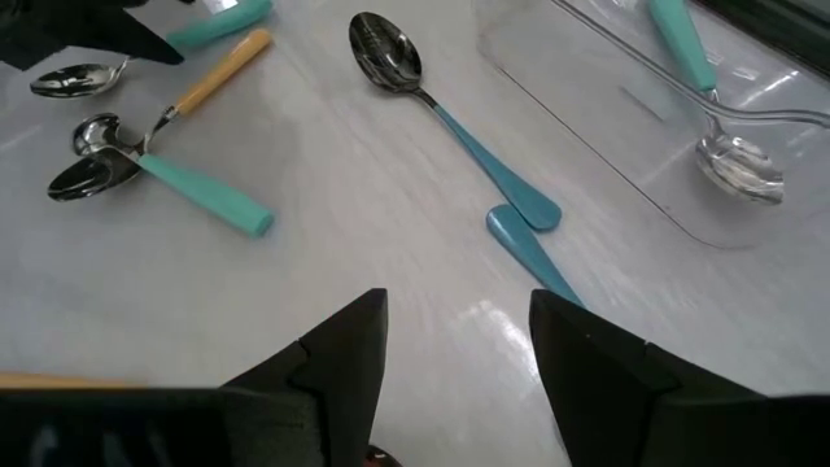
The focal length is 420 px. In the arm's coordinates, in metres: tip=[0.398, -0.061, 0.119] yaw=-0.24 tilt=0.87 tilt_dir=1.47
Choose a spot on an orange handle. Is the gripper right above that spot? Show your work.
Orange handle: pixel (257, 39)
Where the gripper would land: (478, 384)
Error right in the image ≈ -0.158 m
Error up in the image ≈ 0.261 m
Image right, in the arm's axes = (cos(yaw), sin(yaw)) = (cos(-0.24), sin(-0.24)) = (0.971, -0.238)
Image up, in the arm's axes = (-sin(yaw), cos(yaw)) = (0.238, 0.971)
Move = error right · image right + error up · image up = -0.158 · (0.971, -0.238) + 0.261 · (0.238, 0.971) = (-0.091, 0.291) m
Goal = tip + move = (0.398, -0.061) + (-0.091, 0.291) = (0.307, 0.230) m
Length of the move = √((-0.091)² + 0.291²) = 0.305 m
Lined up (within 0.02 m)? 0.305 ≥ 0.02, so no
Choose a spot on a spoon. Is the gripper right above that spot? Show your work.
Spoon: pixel (384, 51)
Where the gripper would land: (478, 384)
Error right in the image ≈ -0.050 m
Error up in the image ≈ 0.216 m
Image right, in the arm's axes = (cos(yaw), sin(yaw)) = (cos(-0.24), sin(-0.24)) = (0.971, -0.238)
Image up, in the arm's axes = (-sin(yaw), cos(yaw)) = (0.238, 0.971)
Move = error right · image right + error up · image up = -0.050 · (0.971, -0.238) + 0.216 · (0.238, 0.971) = (0.003, 0.222) m
Goal = tip + move = (0.398, -0.061) + (0.003, 0.222) = (0.401, 0.161) m
Length of the move = √(0.003² + 0.222²) = 0.222 m
Lined up (within 0.02 m)? 0.222 ≥ 0.02, so no
